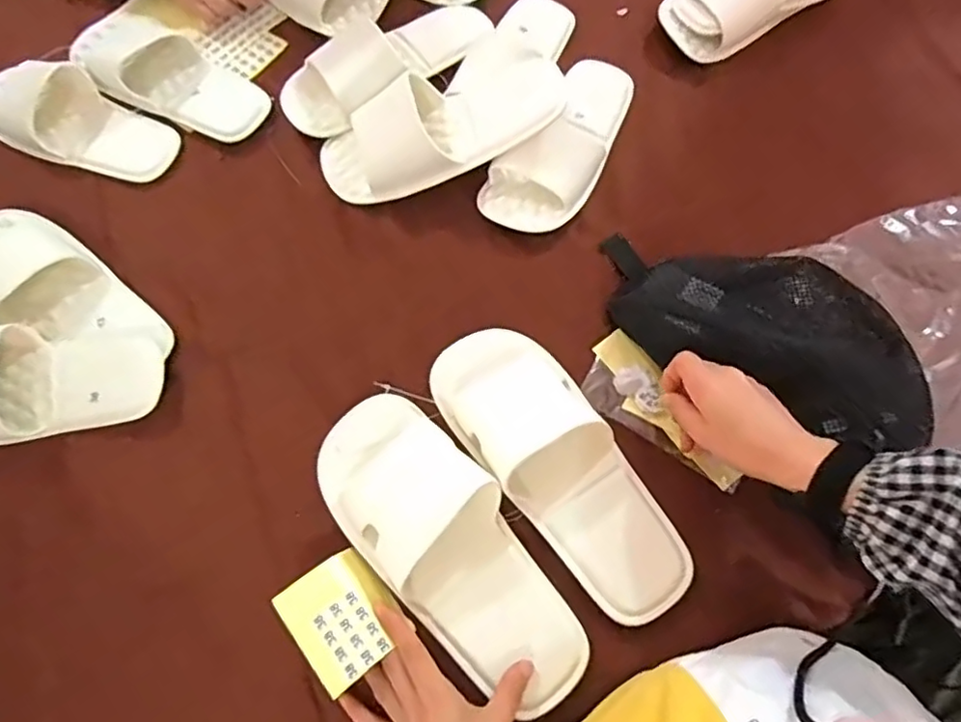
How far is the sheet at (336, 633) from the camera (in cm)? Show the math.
Opposite edges: (312, 568), (375, 664)
True size across the view: about 8.8 cm
Size in pixels = sqrt((375 - 312)^2 + (664 - 568)^2) = 115 px
Focal length: about 610 px
Distance = focal length * true size / size in pixels = 610 * 8.8 / 115 = 46.7 cm
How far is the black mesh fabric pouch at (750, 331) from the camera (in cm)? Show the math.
Opposite edges: (599, 248), (931, 393)
True size across the view: about 32.0 cm
Size in pixels = sqrt((931 - 599)^2 + (393 - 248)^2) = 362 px
Distance = focal length * true size / size in pixels = 610 * 32.0 / 362 = 53.9 cm
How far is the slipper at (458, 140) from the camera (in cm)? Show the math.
Opposite edges: (322, 173), (559, 68)
True size across the view: about 26.2 cm
Size in pixels = sqrt((559 - 322)^2 + (173 - 68)^2) = 259 px
Distance = focal length * true size / size in pixels = 610 * 26.2 / 259 = 61.7 cm
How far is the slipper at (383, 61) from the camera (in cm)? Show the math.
Opposite edges: (289, 122), (475, 8)
True size across the view: about 23.8 cm
Size in pixels = sqrt((475 - 289)^2 + (122 - 8)^2) = 218 px
Distance = focal length * true size / size in pixels = 610 * 23.8 / 218 = 66.6 cm
